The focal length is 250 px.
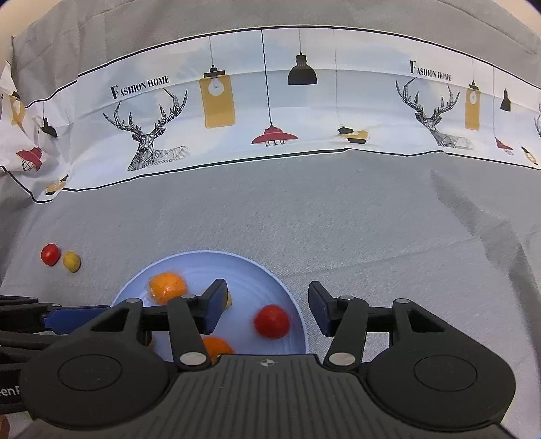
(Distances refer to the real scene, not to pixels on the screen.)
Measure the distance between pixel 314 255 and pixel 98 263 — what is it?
0.912 ft

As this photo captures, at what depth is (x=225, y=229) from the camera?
1.007ft

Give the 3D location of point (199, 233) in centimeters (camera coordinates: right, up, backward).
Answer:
(-8.7, -0.8, -30.7)

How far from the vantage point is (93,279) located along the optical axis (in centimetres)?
26.5

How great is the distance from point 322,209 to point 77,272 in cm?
34.4

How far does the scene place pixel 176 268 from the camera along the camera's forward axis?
10.02 inches

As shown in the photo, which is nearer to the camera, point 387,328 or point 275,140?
point 387,328

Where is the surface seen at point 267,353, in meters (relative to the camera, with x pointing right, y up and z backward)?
(-0.001, -0.113, -0.206)

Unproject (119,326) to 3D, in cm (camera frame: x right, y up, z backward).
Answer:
(-5.2, -3.4, -7.2)

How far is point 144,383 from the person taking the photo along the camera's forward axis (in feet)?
0.144

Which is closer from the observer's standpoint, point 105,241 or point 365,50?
point 105,241

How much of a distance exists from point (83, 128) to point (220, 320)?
1.703 feet

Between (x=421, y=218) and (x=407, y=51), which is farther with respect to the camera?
(x=407, y=51)

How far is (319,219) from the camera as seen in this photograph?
307 millimetres

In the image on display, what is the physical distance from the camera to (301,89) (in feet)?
1.434

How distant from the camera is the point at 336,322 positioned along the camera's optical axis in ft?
0.296

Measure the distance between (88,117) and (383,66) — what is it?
2.080ft

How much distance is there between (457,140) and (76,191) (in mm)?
802

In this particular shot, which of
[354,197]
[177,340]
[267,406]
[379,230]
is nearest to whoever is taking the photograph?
[267,406]

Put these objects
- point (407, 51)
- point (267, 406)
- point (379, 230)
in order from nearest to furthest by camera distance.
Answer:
point (267, 406) → point (379, 230) → point (407, 51)

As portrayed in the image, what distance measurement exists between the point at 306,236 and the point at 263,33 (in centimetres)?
38.0

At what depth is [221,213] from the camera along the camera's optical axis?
0.324 metres

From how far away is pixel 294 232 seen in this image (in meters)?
0.297
